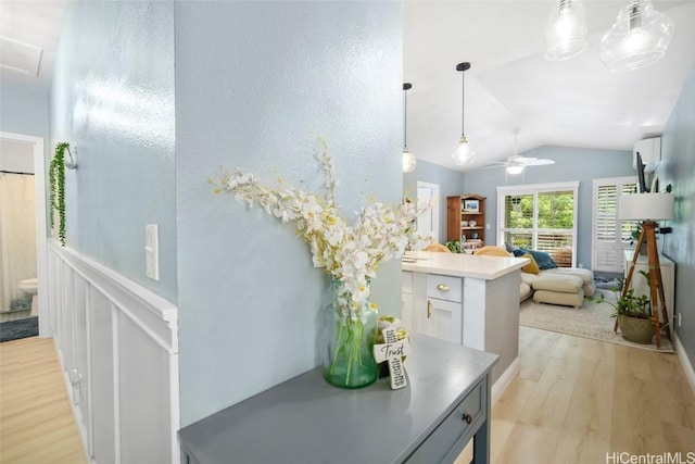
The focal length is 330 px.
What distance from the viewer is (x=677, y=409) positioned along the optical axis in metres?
2.17

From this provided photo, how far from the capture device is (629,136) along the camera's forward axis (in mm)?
5383

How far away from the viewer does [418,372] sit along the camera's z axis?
3.18 ft

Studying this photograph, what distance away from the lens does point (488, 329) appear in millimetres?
2145

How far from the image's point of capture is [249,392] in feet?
2.66

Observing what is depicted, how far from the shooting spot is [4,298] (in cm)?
413

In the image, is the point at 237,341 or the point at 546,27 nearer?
the point at 237,341

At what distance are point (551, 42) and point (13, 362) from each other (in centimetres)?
451

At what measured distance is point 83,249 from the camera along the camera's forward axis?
1643mm

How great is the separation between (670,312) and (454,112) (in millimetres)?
3409

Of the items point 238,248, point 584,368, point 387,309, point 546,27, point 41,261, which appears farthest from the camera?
point 41,261

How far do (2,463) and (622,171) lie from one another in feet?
28.8

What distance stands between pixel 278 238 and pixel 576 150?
8.02 metres

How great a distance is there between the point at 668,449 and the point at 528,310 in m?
2.76

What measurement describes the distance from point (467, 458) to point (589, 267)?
6574 mm

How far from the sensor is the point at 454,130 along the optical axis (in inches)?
219

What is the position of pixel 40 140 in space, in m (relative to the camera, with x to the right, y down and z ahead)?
(-2.93, -0.87, 3.18)

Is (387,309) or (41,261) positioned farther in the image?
(41,261)

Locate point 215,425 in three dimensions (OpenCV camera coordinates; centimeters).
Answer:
(-28, 41, 71)

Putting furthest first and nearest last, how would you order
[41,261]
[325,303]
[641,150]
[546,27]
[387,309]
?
[641,150] → [41,261] → [546,27] → [387,309] → [325,303]

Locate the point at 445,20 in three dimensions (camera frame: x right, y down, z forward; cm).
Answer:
(65, -141, 221)

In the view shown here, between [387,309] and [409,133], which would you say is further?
[409,133]

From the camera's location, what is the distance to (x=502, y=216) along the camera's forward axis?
7887mm
